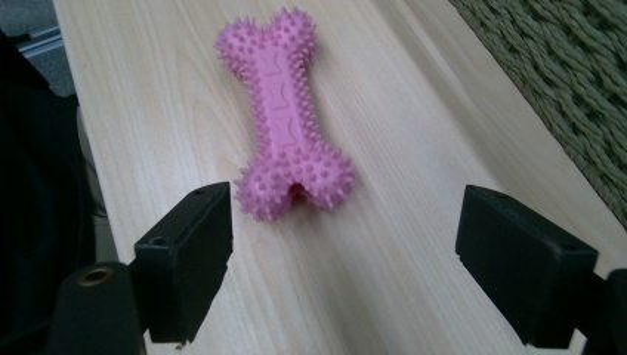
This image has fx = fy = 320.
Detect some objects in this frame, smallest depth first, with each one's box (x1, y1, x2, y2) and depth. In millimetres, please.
green woven mat: [450, 0, 627, 228]; 151 mm
pink bone toy: [216, 9, 355, 220]; 152 mm

